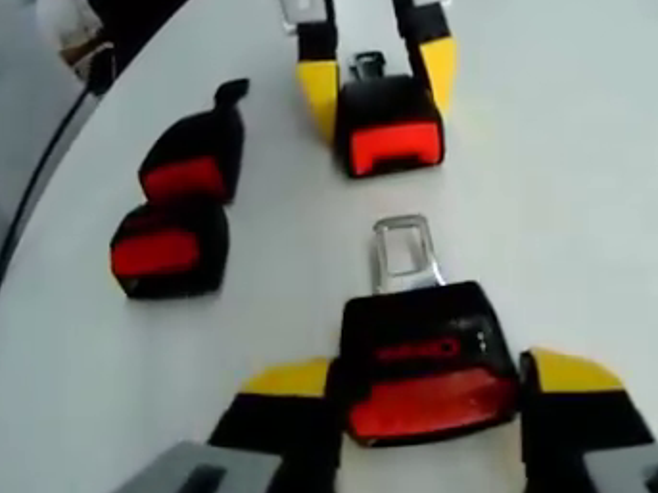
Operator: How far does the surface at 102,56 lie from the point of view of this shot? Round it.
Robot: 143 centimeters
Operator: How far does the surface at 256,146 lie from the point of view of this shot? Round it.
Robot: 24 centimeters
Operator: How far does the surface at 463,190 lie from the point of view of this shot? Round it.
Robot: 18 centimeters
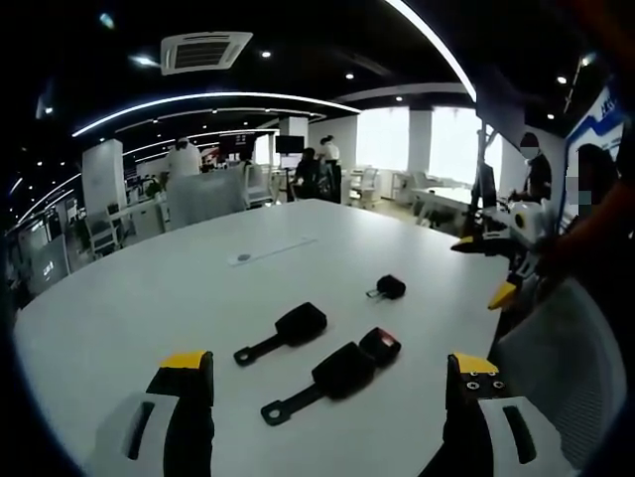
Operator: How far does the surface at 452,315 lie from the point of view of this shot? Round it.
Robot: 34 centimeters
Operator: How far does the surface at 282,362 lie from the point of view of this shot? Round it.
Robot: 27 centimeters
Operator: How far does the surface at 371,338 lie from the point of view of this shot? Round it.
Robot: 28 centimeters
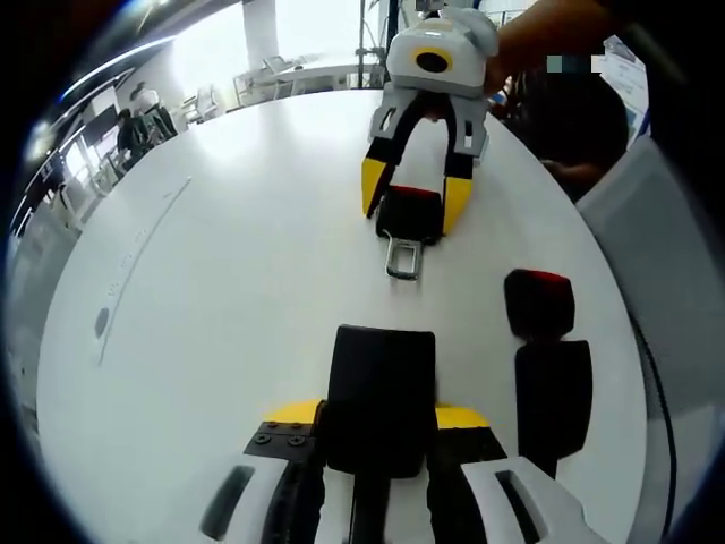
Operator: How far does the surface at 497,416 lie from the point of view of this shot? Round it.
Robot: 12 centimeters
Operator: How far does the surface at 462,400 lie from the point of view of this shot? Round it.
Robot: 12 centimeters
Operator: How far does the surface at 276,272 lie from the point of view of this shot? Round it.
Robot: 17 centimeters
